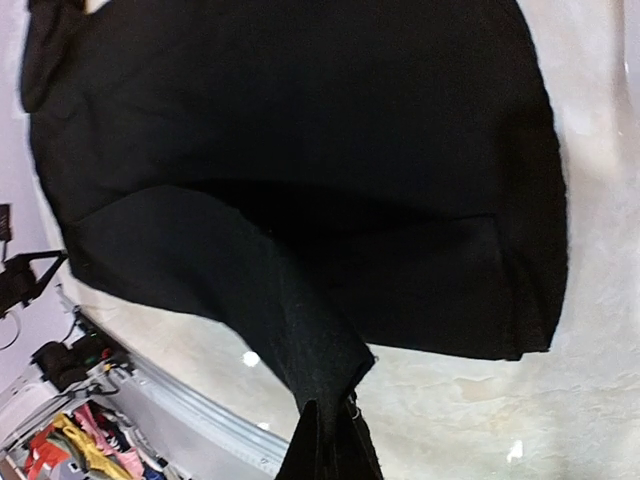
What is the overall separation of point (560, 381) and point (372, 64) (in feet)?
0.83

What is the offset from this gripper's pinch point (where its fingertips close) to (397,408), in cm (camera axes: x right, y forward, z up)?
(6.6, 18.0, -9.8)

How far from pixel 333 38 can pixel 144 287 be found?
1.059ft

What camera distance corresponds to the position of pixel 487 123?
0.16 m

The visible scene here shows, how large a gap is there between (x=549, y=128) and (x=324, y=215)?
0.495 feet

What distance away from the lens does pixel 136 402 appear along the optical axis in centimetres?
63.2

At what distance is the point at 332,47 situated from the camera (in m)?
0.18

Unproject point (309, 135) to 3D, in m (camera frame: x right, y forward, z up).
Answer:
(-0.008, 0.212, 0.066)

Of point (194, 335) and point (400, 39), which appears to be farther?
point (194, 335)

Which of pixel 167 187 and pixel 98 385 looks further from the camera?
pixel 98 385

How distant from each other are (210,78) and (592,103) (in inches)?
9.95

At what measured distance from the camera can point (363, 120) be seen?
0.632 ft

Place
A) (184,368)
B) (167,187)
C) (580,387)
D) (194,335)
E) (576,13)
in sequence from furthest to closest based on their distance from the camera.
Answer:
(184,368) → (194,335) → (167,187) → (580,387) → (576,13)

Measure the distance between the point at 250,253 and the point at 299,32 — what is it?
162 millimetres

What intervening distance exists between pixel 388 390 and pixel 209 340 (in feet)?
0.68

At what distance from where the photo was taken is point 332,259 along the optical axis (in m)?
0.24

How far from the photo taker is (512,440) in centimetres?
22.9

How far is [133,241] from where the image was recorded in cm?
33.0

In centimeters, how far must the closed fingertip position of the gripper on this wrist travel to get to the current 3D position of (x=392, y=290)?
14.0

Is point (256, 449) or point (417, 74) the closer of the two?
point (417, 74)

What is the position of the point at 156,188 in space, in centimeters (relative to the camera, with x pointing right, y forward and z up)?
(-15.6, 29.5, 4.8)

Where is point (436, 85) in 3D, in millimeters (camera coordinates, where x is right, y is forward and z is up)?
(63, 167, 84)

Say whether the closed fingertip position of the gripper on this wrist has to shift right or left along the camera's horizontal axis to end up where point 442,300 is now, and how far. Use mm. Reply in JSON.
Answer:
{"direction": "right", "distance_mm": 76}

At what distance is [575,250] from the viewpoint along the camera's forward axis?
16.4cm

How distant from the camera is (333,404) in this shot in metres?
0.09

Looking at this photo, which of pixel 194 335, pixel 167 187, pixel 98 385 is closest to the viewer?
pixel 167 187

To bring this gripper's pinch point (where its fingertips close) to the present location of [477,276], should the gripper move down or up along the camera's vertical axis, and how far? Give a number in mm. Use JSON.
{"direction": "up", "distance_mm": 30}
